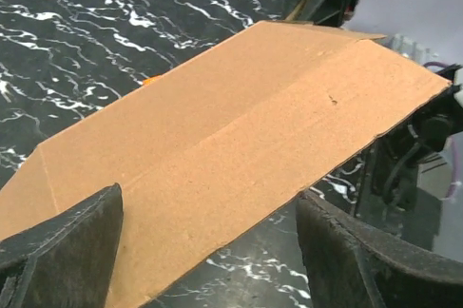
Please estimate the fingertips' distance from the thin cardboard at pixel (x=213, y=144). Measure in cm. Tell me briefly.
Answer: roughly 2.8 centimetres
